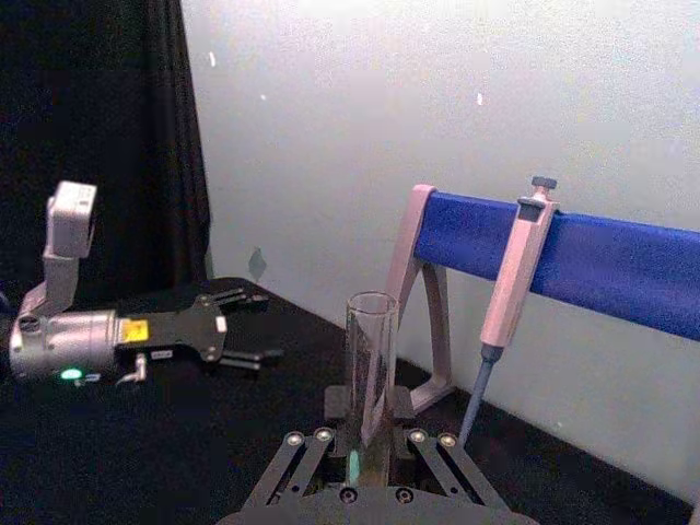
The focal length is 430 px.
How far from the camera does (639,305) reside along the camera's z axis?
0.293 meters

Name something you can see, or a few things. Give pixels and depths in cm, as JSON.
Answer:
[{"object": "tube", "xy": [371, 368], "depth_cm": 13.3}]

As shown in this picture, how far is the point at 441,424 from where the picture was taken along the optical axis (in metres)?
0.497

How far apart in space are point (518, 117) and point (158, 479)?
512mm

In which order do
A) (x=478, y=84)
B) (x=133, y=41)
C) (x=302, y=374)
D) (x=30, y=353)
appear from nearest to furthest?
(x=30, y=353) → (x=478, y=84) → (x=302, y=374) → (x=133, y=41)

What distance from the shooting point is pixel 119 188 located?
3.055ft

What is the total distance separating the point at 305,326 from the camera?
0.734 m

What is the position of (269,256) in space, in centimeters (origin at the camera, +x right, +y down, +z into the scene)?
(-15.8, -1.3, 87.3)

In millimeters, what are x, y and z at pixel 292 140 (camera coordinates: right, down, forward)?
(-95, -211, 741)

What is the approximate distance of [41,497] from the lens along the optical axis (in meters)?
0.384

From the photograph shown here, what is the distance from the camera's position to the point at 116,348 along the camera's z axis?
0.379 m

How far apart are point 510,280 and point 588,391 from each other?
21.9 cm

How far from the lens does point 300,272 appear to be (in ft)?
2.641

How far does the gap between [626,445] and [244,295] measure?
427 mm

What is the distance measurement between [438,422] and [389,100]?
0.412 m

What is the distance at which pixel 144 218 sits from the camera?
981 mm

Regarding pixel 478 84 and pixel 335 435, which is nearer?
pixel 335 435

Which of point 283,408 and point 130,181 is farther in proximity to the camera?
point 130,181
